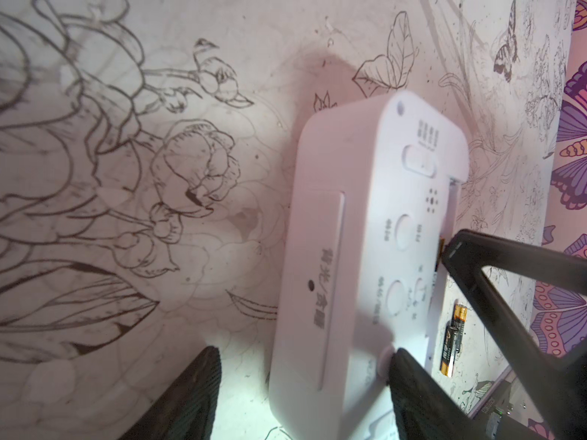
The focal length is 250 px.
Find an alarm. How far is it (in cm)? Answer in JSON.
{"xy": [366, 252], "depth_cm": 7.8}
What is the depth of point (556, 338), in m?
0.52
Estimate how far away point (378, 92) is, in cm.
14.7
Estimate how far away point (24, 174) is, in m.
0.06
